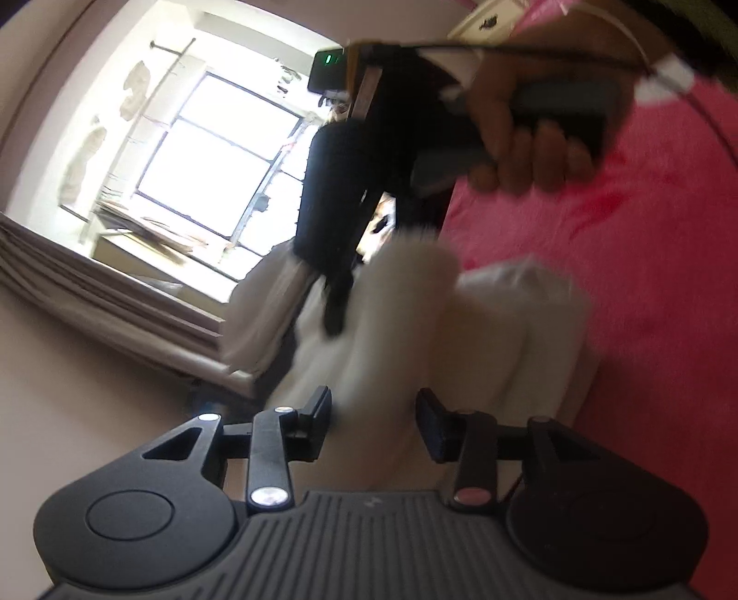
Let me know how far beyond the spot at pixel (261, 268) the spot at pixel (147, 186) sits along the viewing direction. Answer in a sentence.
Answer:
The spot at pixel (147, 186) is farther from the camera than the spot at pixel (261, 268) by 210.8 centimeters.
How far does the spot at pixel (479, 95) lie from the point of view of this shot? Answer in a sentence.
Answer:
The camera sees the spot at pixel (479, 95) at a depth of 12.4 centimeters.
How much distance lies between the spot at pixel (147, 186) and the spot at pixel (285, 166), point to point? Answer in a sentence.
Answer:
The distance of the spot at pixel (147, 186) from the spot at pixel (285, 166) is about 140.2 centimeters.
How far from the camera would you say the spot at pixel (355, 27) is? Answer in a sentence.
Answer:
The camera sees the spot at pixel (355, 27) at a depth of 130.8 centimeters.
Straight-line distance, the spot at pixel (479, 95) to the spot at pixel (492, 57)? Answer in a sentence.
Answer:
From the spot at pixel (479, 95) to the spot at pixel (492, 57) it is 2.1 centimeters.
